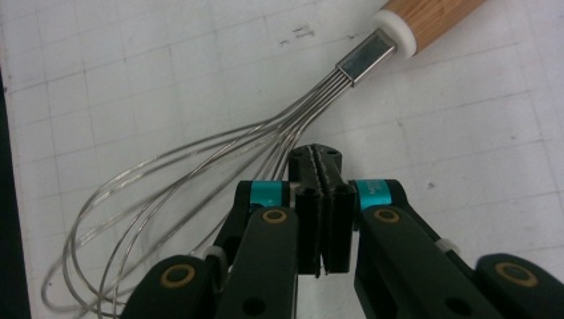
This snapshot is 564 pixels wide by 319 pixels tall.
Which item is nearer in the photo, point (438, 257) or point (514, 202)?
point (438, 257)

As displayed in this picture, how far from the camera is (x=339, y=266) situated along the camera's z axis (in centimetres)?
7.7

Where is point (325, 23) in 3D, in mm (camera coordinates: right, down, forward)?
(18, -57, 122)

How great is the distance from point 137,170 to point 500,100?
0.504 feet

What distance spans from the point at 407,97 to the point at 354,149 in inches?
1.14

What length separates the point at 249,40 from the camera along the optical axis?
127mm

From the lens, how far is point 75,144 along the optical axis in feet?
0.46

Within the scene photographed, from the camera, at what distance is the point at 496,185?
106mm

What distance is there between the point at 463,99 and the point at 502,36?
0.03 metres

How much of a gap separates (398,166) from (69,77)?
0.16 m

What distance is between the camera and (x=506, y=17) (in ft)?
0.36

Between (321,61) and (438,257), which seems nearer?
(438,257)

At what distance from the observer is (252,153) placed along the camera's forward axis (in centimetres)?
12.4

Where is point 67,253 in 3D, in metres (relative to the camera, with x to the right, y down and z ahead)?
(-0.103, 0.045, 0.138)

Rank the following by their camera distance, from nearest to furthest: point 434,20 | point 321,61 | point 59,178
1. point 434,20
2. point 321,61
3. point 59,178

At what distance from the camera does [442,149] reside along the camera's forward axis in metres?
0.11

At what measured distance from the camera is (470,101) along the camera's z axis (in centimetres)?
11.0
